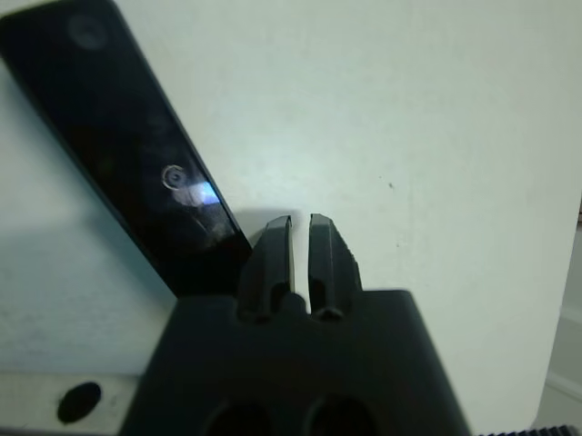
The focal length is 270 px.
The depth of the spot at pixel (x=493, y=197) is 21.9 cm.
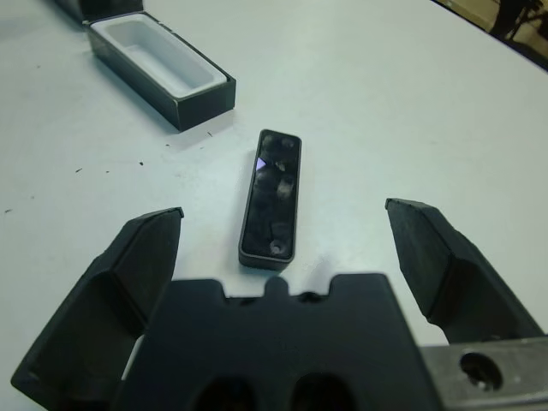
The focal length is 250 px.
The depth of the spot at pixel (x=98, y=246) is 12.0 cm.
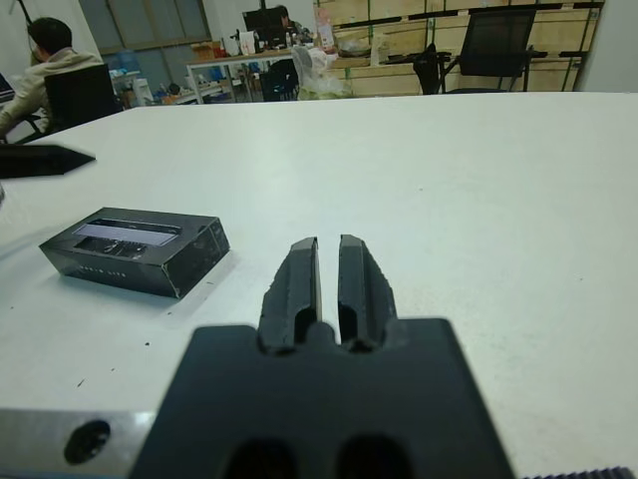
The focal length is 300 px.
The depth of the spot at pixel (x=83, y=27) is 322.1 cm.
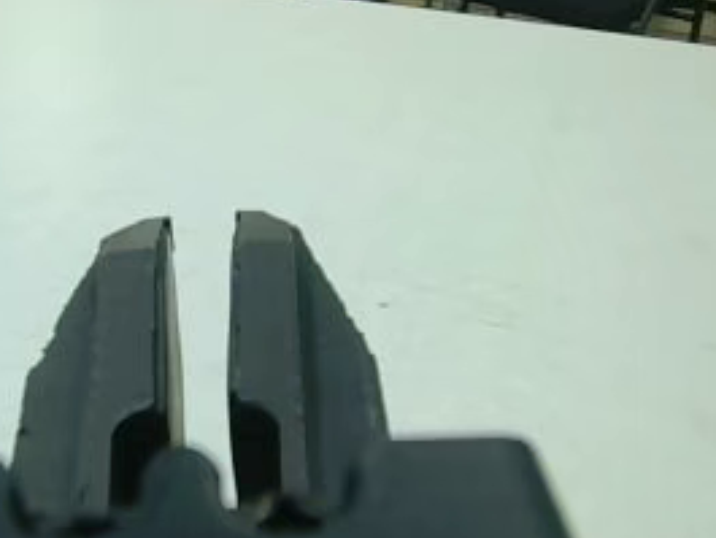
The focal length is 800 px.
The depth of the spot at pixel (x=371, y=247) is 32.5 cm.
